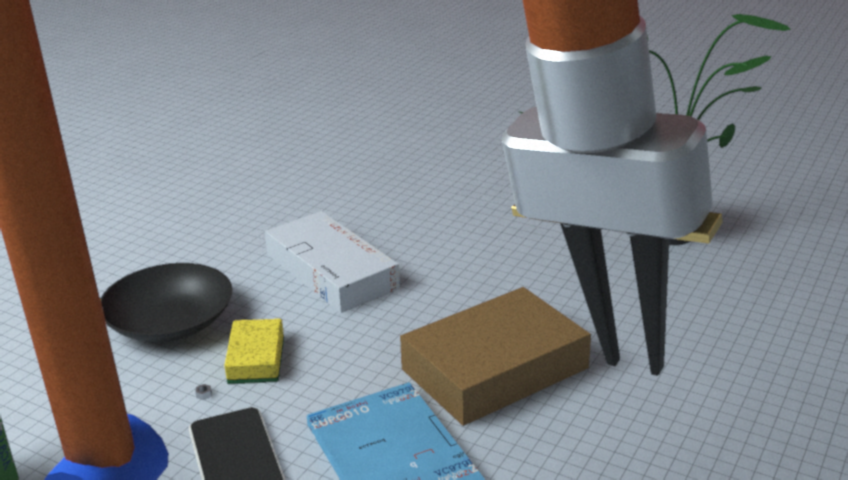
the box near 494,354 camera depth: 108.9 centimetres
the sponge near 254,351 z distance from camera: 113.9 centimetres
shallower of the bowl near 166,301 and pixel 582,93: pixel 582,93
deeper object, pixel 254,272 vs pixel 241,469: pixel 254,272
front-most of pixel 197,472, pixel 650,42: pixel 197,472
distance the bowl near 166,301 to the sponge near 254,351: 19.6 centimetres
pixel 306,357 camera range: 117.3 centimetres
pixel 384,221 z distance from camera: 144.9 centimetres
